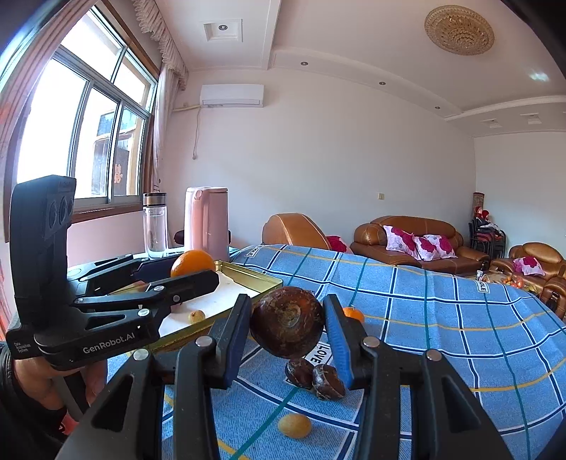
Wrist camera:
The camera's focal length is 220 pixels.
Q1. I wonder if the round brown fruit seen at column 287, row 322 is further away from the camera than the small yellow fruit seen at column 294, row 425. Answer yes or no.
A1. no

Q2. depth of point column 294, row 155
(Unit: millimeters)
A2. 2549 mm

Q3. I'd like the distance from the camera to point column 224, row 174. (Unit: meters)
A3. 2.478 m

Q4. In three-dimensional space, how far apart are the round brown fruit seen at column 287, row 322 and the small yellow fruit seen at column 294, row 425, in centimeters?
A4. 11.9 cm

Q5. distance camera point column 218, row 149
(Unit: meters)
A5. 2.397 m

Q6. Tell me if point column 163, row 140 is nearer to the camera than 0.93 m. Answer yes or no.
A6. no

